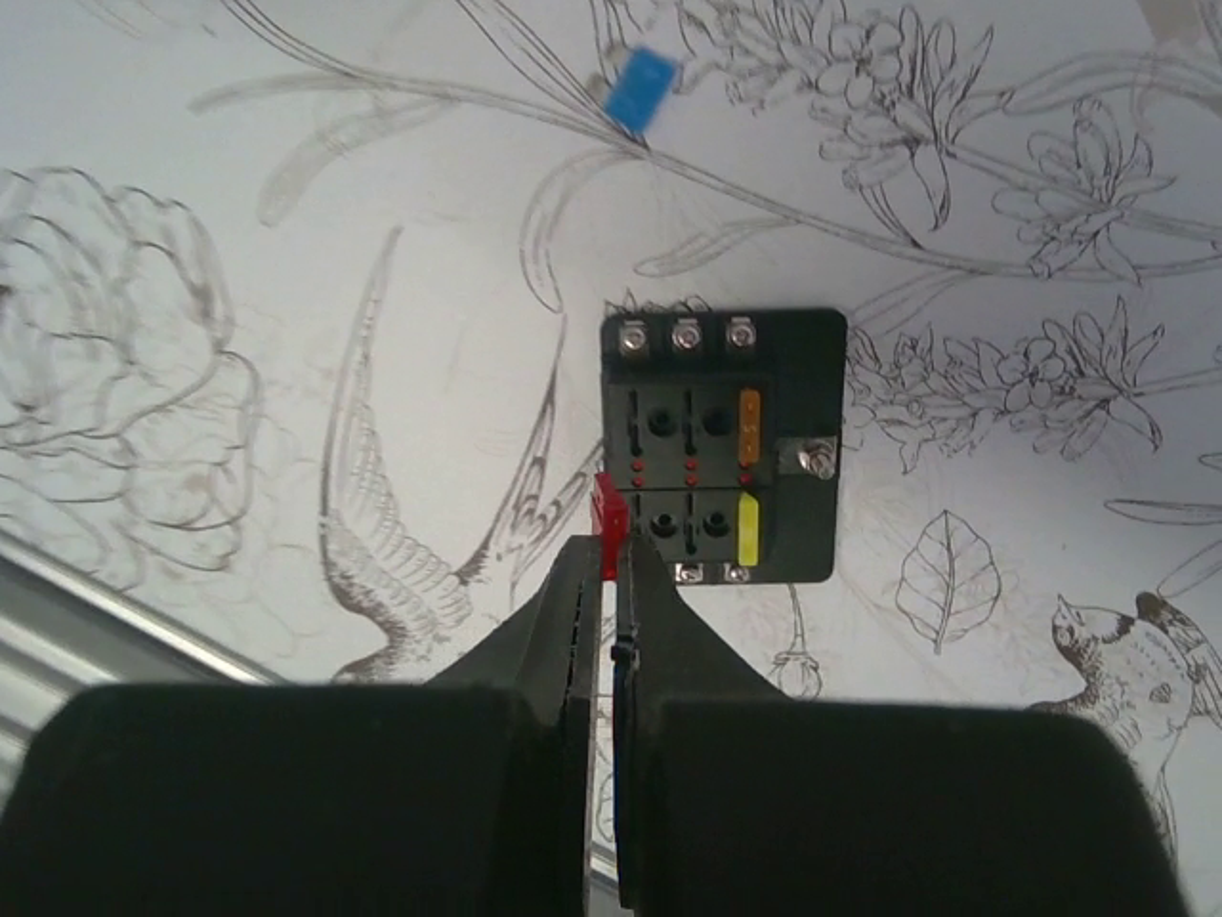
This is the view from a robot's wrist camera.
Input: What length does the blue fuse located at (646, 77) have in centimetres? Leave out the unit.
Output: 2.0
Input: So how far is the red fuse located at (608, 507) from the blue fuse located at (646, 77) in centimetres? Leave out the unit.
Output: 12.5
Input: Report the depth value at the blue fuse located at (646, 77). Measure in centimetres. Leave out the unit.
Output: 19.7
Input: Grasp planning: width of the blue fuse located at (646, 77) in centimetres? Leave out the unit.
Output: 1.3
